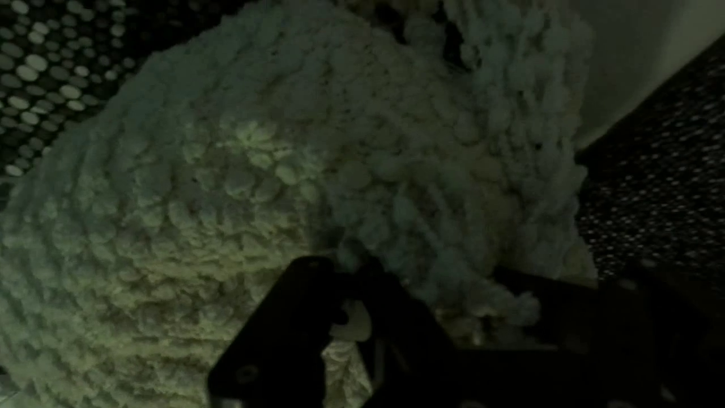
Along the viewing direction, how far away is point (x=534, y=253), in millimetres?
136 mm
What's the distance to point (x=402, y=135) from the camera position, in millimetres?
131 mm
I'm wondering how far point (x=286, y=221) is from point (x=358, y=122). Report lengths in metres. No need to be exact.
0.04 m
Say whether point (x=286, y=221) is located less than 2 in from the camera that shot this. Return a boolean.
False
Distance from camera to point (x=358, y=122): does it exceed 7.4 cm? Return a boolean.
True
